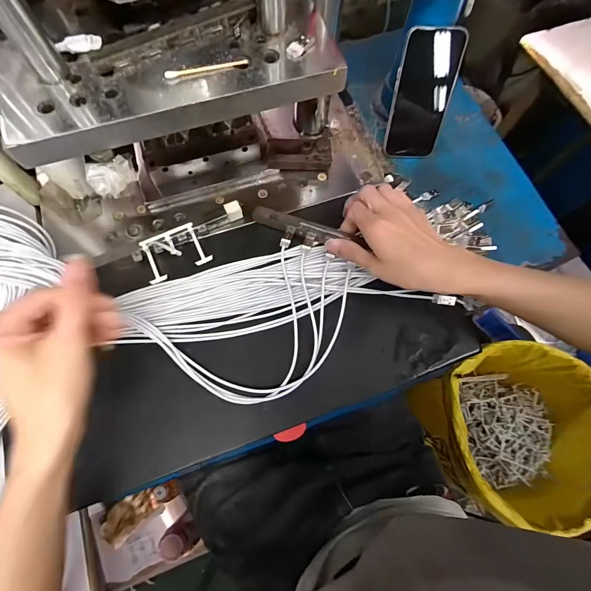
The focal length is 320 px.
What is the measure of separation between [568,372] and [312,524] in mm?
576

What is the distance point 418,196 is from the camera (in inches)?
18.07

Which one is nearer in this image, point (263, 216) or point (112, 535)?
point (263, 216)

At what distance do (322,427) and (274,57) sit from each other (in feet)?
1.793

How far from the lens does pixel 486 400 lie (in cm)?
82.3

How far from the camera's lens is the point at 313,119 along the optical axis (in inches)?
18.78

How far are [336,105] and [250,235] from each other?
0.245 meters

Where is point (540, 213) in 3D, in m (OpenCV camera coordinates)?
(0.328, -0.110, 0.433)

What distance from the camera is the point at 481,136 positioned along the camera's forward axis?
0.481 meters

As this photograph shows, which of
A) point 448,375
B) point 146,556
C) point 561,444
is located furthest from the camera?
point 146,556

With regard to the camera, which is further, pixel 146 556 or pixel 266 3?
pixel 146 556

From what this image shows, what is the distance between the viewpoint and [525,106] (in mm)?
752

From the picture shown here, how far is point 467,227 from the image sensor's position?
417mm

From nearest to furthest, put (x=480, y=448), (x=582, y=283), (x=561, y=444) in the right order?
1. (x=582, y=283)
2. (x=561, y=444)
3. (x=480, y=448)

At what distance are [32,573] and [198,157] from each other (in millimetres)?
435

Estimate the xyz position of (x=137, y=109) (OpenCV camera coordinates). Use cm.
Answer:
(-12.5, -14.8, 25.7)

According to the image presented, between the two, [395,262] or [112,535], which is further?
[112,535]

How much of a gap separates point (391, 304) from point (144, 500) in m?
0.962

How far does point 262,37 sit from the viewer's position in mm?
289

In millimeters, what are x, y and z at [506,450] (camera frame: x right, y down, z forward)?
(491, 360, 753)

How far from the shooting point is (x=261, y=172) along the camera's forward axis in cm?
45.4

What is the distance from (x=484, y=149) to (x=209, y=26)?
0.403 metres

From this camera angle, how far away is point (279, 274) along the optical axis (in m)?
0.392
